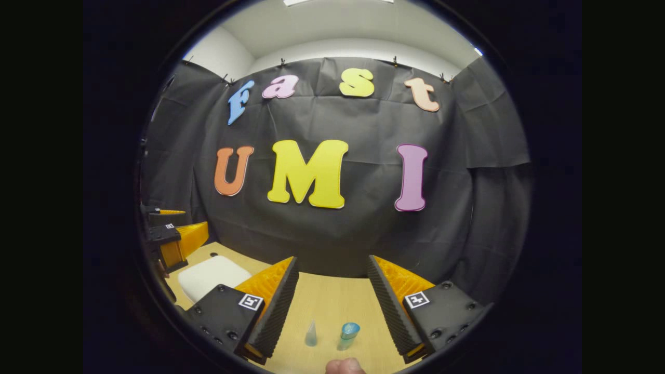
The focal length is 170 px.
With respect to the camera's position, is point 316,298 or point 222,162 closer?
point 316,298

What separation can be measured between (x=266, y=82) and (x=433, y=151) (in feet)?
3.683

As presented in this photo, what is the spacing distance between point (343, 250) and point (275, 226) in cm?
33.8

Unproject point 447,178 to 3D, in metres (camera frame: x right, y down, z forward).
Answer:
(0.591, -0.133, 0.688)

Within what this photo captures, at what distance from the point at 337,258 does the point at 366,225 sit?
0.211m

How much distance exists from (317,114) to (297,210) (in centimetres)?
53.4

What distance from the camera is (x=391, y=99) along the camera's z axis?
0.683 meters

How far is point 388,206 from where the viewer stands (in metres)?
0.665

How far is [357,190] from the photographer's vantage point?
678 millimetres

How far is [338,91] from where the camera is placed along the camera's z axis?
0.714 metres

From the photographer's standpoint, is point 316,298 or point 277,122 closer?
point 316,298

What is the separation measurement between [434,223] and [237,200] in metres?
1.024

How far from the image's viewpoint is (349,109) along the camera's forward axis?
70.4 cm

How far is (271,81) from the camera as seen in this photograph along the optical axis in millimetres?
804

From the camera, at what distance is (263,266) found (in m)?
0.745

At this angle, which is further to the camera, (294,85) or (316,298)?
(294,85)

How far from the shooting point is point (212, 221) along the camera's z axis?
36.22 inches

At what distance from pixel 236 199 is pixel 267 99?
2.291 ft

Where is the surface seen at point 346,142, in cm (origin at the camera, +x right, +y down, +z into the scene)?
(7.9, -29.7, 69.3)

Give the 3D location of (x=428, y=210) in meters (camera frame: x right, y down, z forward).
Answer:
(0.454, 0.041, 0.677)

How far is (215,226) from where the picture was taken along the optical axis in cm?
91.1
